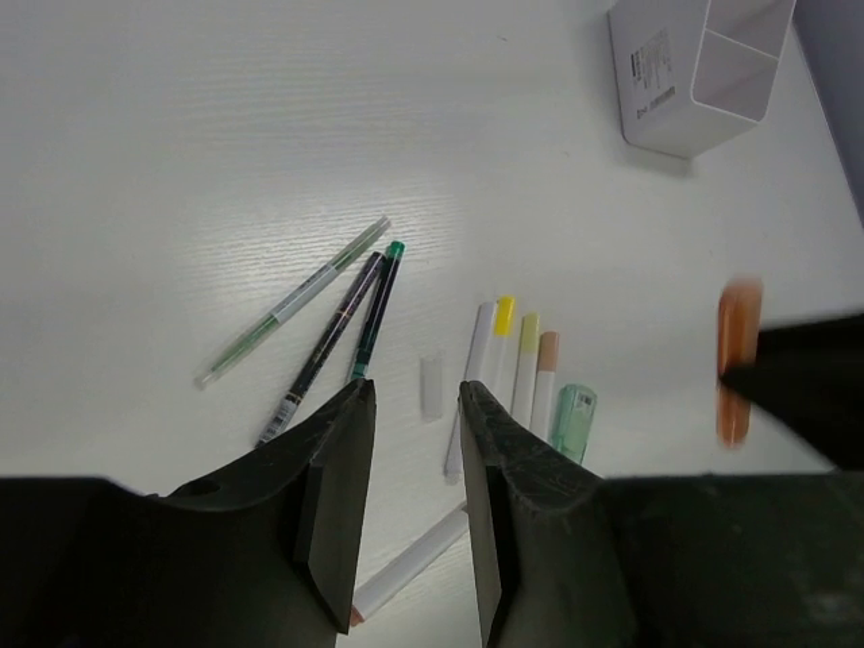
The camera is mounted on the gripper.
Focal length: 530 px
Operator: distance gripper fingertips→the pen seen at (301, 296) (centimetres)? Roughly is fine. Tell me briefly.
Robot: Looks like 18 cm.
Operator: Which way, and how far, should the hand shift sideways to be centered on the white marker seen at (547, 363) (centimetres)? Roughly is fine. Tell me briefly.
Robot: About 9 cm right, I think.
Operator: How big is the gap between the gripper tips and the white container seen at (697, 61) (centimetres)? Roughly is fine. Tell me briefly.
Robot: 39 cm in a straight line.
Operator: How far does the TCP still need to travel forward to reach the level of the white marker seen at (547, 363) (centimetres)? Roughly is fine. Tell me briefly.
Robot: Roughly 14 cm ahead of the tips.
